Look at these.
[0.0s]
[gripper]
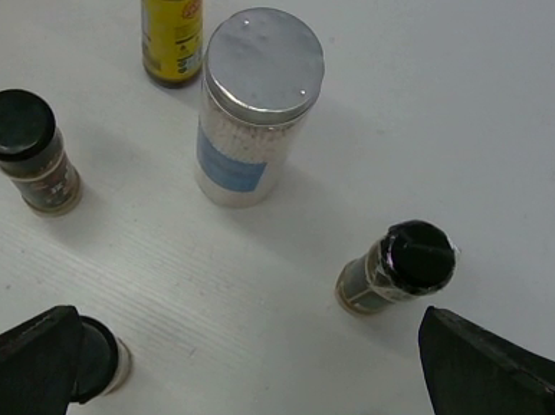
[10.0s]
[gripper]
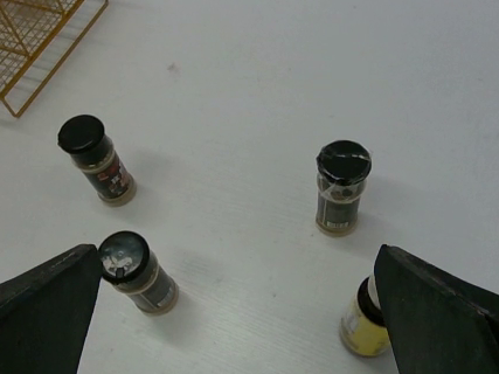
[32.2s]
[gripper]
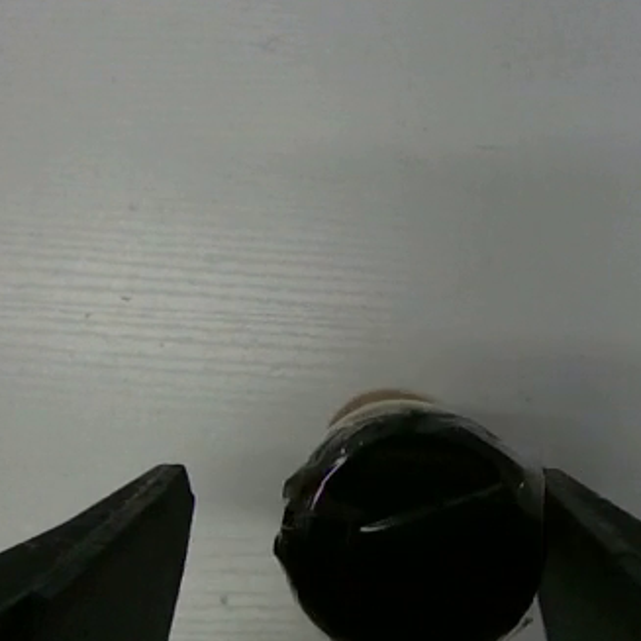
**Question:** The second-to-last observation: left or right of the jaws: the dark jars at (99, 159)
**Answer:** left

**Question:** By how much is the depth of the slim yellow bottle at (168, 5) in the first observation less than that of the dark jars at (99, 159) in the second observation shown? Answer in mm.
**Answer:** 77

